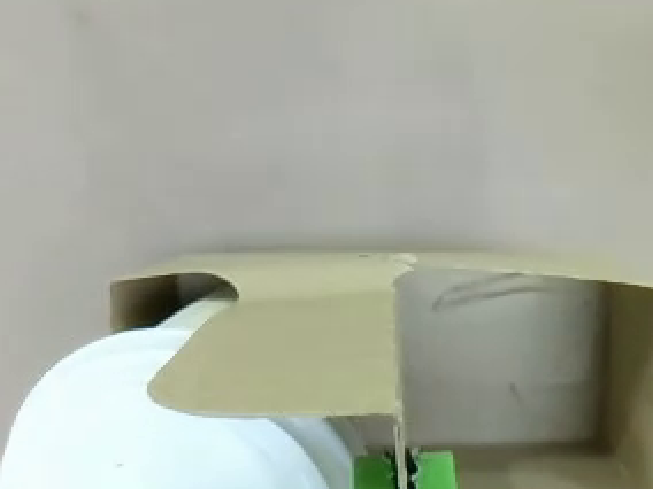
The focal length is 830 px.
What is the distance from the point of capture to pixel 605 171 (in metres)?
0.447

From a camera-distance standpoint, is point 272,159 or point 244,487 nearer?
point 244,487

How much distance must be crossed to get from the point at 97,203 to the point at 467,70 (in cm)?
21.4

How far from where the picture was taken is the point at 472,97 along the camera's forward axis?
17.55 inches

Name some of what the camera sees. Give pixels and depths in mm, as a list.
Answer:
- carrier (543,379): 447 mm

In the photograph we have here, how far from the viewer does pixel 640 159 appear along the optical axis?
1.465ft

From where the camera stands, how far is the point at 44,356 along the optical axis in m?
0.448

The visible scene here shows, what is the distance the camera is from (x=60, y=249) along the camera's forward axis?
44.7 cm

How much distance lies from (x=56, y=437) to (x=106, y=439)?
0.020 m

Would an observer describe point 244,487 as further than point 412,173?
No

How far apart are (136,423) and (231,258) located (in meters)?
0.159

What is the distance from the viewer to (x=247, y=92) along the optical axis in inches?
17.55

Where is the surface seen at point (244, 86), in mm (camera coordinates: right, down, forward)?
(-44, -86, 446)

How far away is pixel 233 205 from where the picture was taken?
1.466 ft

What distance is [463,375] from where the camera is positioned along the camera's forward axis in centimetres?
44.8

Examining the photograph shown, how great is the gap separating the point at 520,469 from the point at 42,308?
0.907 ft

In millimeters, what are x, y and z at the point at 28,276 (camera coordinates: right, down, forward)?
(-166, 16, 447)
